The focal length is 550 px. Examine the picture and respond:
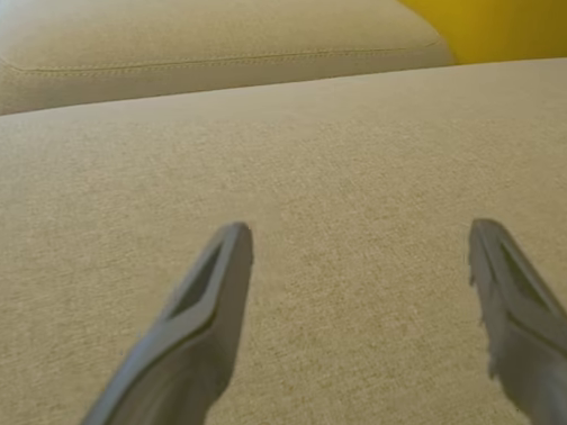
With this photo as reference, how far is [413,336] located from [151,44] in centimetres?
48.7

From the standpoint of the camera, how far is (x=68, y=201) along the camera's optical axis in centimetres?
29.9

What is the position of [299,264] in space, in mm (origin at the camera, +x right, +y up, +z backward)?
(9, -24, -256)

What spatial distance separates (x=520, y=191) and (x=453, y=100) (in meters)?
0.131

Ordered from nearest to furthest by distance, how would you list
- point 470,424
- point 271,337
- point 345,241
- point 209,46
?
point 470,424 < point 271,337 < point 345,241 < point 209,46

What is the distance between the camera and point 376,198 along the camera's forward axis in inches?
11.75

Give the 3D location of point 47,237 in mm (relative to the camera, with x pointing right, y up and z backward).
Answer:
(-109, -11, -275)

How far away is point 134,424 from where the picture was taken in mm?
67

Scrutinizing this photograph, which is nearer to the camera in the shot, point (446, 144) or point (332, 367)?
point (332, 367)

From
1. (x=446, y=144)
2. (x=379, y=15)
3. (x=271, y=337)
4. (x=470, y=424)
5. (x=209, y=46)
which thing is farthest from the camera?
(x=379, y=15)

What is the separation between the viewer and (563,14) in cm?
66.4

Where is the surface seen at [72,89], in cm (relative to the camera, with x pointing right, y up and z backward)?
(-20.9, 12.5, -57.9)

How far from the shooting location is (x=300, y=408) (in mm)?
200

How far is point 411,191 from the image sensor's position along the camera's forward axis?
0.998 feet

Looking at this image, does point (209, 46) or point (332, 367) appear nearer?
point (332, 367)

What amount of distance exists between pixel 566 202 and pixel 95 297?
249 millimetres

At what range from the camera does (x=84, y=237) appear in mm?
275

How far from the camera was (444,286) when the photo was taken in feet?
0.805

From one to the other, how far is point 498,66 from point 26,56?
0.474m

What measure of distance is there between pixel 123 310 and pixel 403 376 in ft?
0.380

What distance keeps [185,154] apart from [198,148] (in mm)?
11

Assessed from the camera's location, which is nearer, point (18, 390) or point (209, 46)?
point (18, 390)

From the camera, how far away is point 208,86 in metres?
0.616
